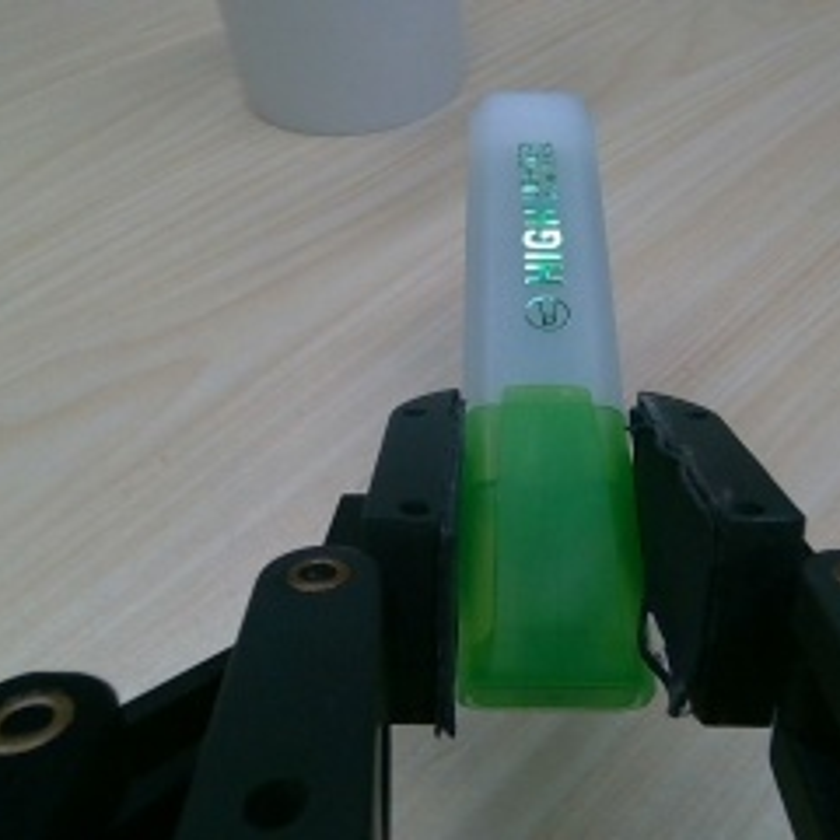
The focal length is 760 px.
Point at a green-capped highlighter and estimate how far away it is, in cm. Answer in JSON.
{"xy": [551, 551], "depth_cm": 8.9}
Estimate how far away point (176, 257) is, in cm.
22.1
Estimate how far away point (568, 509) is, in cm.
9.2
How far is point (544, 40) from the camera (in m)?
0.303
